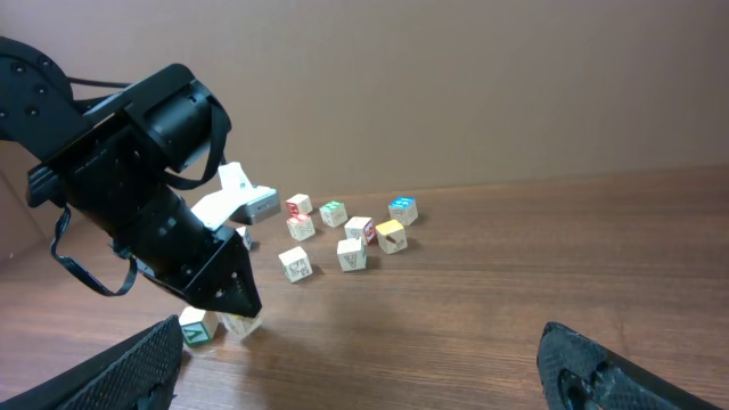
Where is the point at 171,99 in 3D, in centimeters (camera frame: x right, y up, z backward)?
(-14.0, 7.7, -27.2)

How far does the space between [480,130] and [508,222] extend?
16.3 centimetres

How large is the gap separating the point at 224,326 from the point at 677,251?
47.8 cm

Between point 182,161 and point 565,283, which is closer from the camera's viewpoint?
point 182,161

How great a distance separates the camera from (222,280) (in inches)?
12.31

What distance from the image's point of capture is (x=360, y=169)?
0.66m

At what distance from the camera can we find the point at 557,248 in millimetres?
407

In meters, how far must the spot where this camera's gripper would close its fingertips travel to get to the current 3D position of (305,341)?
0.29

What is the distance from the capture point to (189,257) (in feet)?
0.97

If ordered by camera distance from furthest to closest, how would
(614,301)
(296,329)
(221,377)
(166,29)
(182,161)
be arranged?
(166,29), (296,329), (221,377), (614,301), (182,161)

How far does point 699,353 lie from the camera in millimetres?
264

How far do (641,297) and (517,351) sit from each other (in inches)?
4.96

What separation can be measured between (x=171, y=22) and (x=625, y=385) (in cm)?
76.8

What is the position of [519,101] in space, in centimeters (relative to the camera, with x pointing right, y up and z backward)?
(22.9, 14.7, -53.0)

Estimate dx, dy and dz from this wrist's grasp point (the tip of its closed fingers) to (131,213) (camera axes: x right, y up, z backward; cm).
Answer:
(-16.3, 2.8, -16.7)

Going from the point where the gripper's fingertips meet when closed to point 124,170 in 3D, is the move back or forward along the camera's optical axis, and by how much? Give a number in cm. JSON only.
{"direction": "forward", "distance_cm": 15.9}

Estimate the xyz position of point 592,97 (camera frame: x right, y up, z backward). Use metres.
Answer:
(0.316, 0.145, -0.499)

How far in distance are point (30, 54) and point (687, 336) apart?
1.583ft

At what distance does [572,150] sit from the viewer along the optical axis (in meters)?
0.54

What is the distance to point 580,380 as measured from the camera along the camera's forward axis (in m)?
0.08

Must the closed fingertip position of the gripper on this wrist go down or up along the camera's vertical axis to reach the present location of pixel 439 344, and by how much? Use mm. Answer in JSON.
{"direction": "down", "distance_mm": 89}

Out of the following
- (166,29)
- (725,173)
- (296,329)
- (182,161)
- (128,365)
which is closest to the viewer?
(128,365)

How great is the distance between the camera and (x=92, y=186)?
0.24 m

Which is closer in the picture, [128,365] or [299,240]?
[128,365]

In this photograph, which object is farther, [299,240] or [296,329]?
[299,240]

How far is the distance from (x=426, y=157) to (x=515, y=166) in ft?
0.46

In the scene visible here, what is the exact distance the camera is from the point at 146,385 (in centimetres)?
8.0
